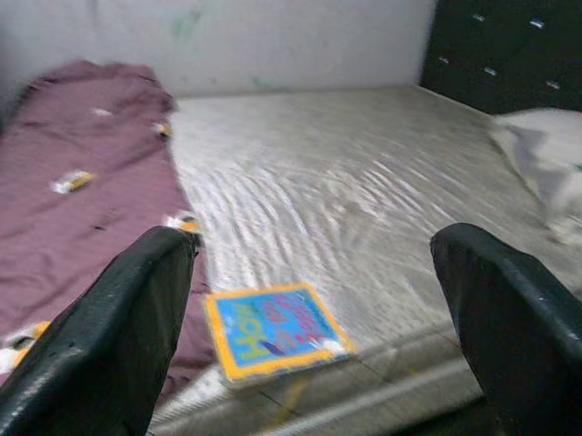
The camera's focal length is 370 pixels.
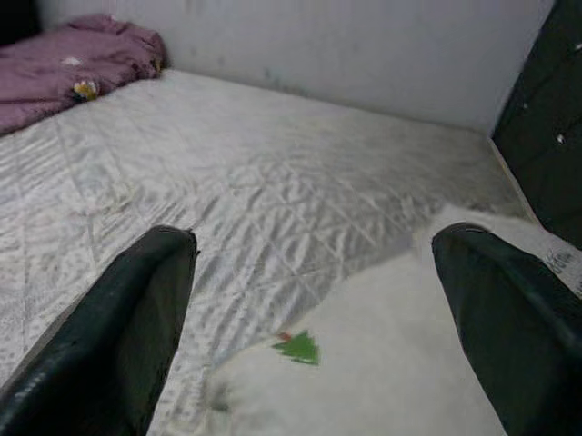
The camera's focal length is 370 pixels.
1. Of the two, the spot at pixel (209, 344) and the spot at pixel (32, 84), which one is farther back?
The spot at pixel (32, 84)
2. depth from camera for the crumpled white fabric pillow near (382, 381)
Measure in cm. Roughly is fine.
32 cm
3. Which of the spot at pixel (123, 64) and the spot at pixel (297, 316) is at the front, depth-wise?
The spot at pixel (297, 316)
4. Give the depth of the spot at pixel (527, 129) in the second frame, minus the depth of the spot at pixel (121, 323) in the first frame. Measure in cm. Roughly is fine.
93 cm
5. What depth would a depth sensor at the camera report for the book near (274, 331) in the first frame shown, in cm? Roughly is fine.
52 cm
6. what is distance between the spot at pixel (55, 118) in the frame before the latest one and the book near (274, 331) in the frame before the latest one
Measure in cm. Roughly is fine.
96 cm
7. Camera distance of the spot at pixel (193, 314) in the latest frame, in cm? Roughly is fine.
52 cm
